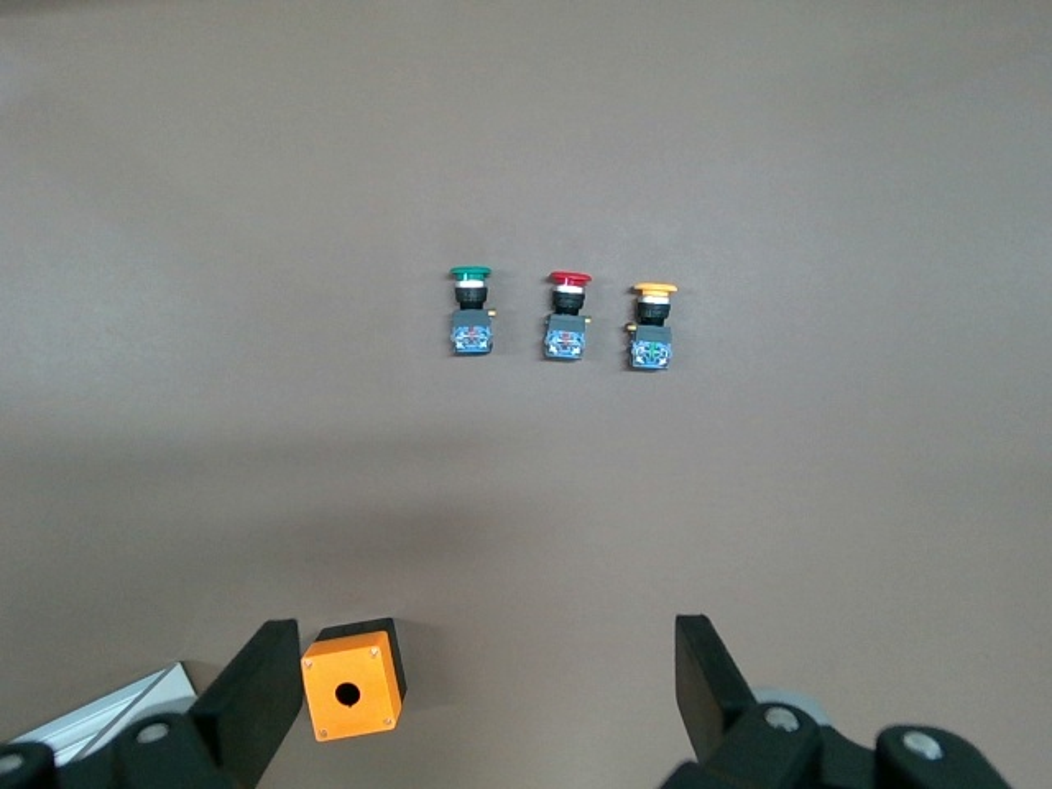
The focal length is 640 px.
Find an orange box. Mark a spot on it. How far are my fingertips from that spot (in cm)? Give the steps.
Where the fingertips would meet: at (487, 628), depth: about 16.4 cm
Orange box: at (352, 666), depth: about 55.1 cm
Ahead = object depth - fingertip depth = 55.1 - 16.4 = 38.7 cm
Right of the fingertips: about -14.4 cm
Down from the fingertips: about 17.5 cm
Total distance = sqrt(ahead^2 + right^2 + down^2) = sqrt(38.7^2 + (-14.4)^2 + 17.5^2) = 44.8 cm
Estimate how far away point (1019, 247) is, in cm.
59.4
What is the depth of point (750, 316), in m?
0.597
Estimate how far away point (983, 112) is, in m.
0.584
